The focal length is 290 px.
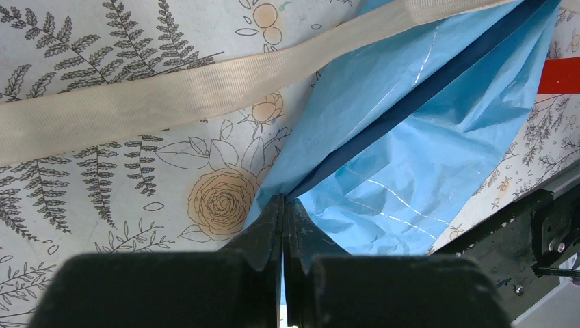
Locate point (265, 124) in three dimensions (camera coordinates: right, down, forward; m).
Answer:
(-0.014, -0.023, 0.158)

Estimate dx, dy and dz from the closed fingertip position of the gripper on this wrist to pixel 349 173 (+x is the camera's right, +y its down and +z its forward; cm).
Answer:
(3.3, -1.5, 0.6)

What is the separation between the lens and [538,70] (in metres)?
0.146

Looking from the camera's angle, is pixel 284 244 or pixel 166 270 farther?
pixel 284 244

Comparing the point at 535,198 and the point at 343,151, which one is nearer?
the point at 343,151

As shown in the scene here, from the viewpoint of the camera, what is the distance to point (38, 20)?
0.114 m

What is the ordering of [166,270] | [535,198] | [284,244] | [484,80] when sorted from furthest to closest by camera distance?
[535,198], [484,80], [284,244], [166,270]

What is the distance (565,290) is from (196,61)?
440 mm

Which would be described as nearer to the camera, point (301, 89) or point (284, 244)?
point (284, 244)

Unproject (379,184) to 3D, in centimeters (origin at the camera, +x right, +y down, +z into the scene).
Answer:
(4.6, 0.9, 15.5)

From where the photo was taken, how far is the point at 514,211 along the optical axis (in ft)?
0.867

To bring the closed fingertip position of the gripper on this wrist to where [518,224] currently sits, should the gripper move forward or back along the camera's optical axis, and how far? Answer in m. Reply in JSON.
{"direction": "forward", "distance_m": 0.117}

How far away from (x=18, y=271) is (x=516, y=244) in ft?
1.182

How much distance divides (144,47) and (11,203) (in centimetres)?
8.7

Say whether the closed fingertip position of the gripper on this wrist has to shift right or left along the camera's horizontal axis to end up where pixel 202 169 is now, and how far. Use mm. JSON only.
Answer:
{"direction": "left", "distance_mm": 43}

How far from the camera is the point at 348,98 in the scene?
133mm

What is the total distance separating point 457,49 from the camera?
0.409 ft

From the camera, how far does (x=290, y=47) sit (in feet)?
0.503

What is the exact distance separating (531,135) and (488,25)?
174 millimetres

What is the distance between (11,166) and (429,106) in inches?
7.39

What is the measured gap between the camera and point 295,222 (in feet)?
0.345

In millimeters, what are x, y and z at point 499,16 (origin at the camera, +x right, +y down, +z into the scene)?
(89, -64, 124)

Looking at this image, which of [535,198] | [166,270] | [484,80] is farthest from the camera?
[535,198]

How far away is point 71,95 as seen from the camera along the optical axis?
12.3 cm

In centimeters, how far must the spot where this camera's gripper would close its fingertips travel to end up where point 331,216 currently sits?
2.9

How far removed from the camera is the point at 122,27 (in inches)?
4.90

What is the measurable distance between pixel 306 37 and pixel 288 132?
5.1 centimetres
